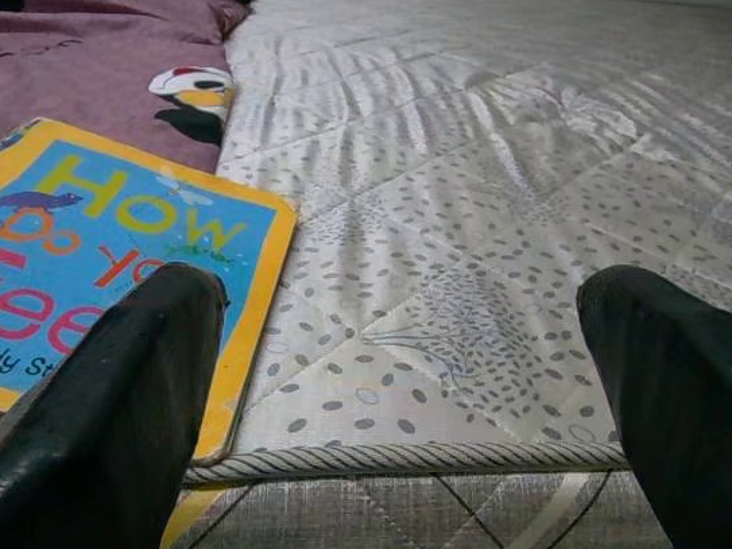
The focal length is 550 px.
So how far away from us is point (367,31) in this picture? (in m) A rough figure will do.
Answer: 0.77 metres.
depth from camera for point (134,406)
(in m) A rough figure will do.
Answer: 0.06 metres.
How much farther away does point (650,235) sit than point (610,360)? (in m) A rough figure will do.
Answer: 0.29 metres.
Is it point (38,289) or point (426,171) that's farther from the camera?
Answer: Point (426,171).
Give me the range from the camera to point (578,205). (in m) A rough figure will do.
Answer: 0.41 metres.
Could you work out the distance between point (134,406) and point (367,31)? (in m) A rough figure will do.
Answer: 0.79 metres.
